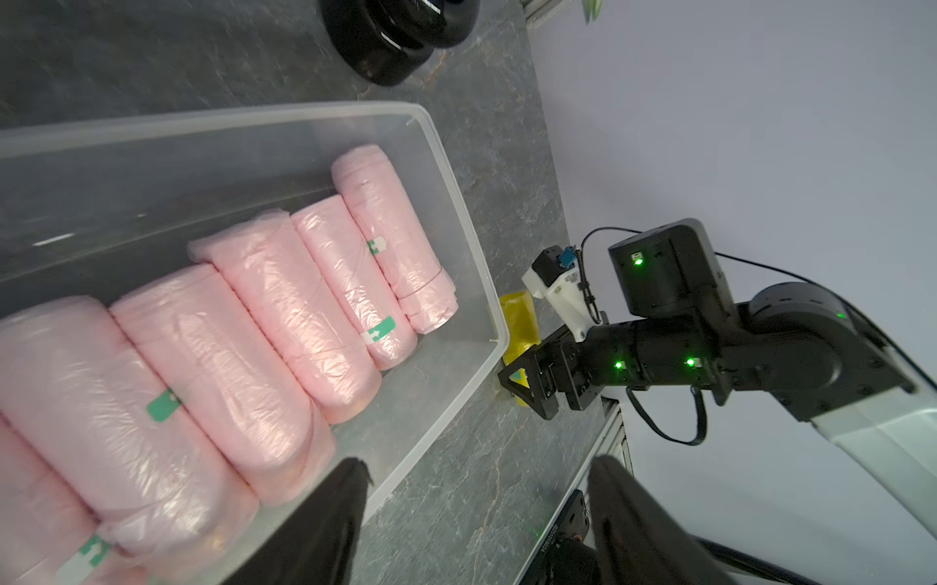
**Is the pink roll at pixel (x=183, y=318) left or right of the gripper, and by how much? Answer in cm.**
14.3 centimeters left

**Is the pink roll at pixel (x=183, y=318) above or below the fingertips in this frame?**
above

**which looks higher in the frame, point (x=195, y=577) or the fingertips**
the fingertips

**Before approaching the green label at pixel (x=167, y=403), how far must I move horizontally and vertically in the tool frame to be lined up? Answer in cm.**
14.7 centimeters left and 3.0 centimeters down

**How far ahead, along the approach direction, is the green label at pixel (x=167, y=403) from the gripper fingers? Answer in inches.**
2.2 inches

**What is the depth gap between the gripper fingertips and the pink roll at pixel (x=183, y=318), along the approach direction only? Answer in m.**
0.077 meters

